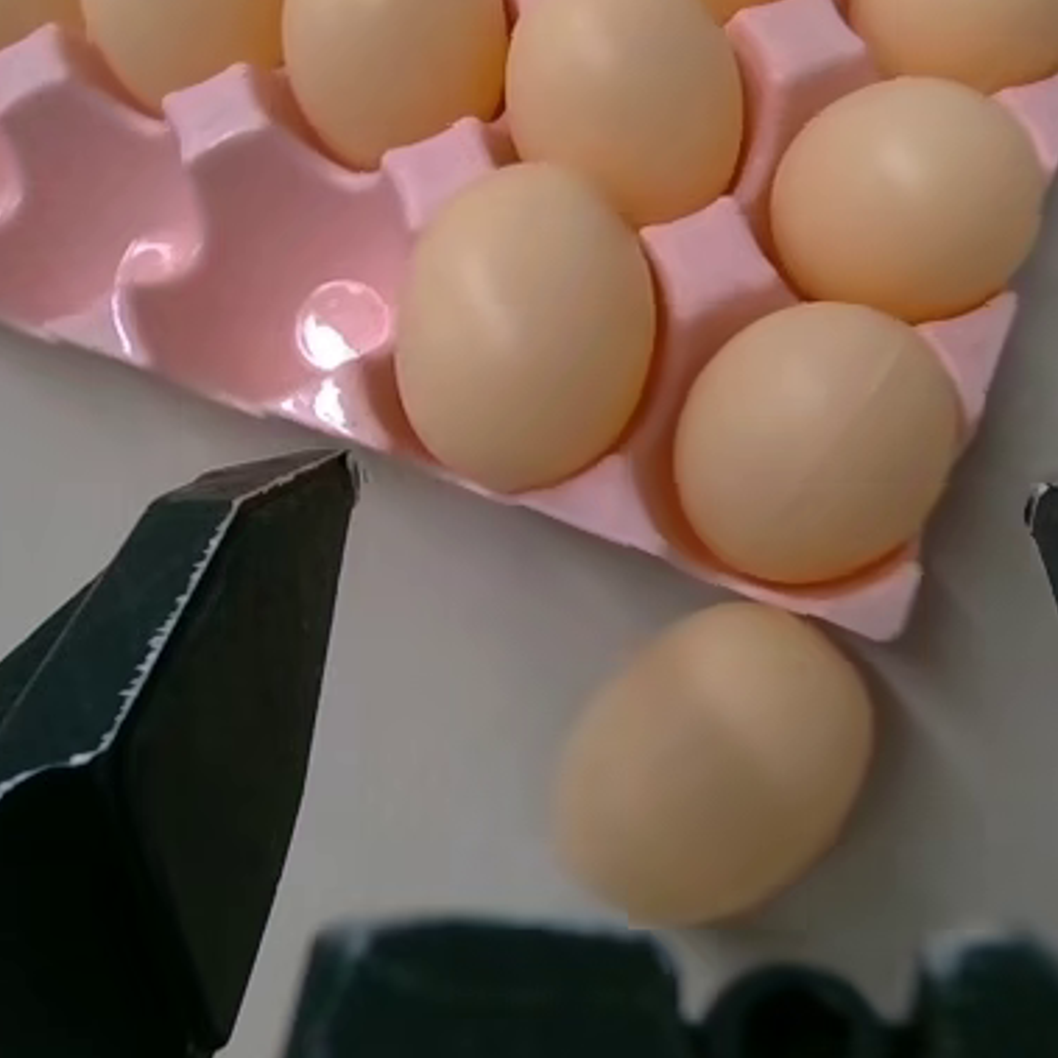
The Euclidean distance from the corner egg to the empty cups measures 16 cm.
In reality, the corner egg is 5 cm wide.
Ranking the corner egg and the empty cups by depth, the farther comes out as the empty cups.
